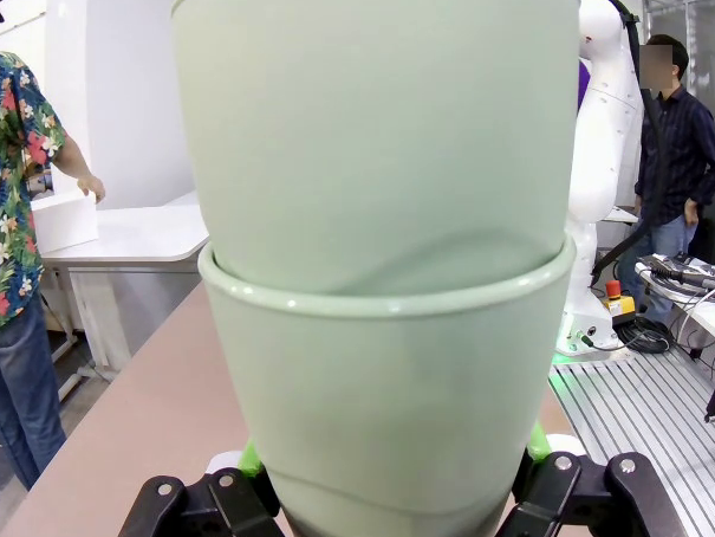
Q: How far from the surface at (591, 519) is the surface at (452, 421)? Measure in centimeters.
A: About 5.2cm, straight-line.
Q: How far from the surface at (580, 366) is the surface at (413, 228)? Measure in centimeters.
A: About 88.4cm, straight-line.
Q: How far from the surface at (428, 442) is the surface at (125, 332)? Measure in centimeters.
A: About 226.7cm, straight-line.
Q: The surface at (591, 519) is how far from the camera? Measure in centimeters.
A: 8.0cm, roughly.
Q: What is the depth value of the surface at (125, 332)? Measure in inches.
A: It's roughly 77.5in from the lens.
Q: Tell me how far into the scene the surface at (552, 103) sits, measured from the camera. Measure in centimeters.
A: 6.0cm from the camera.
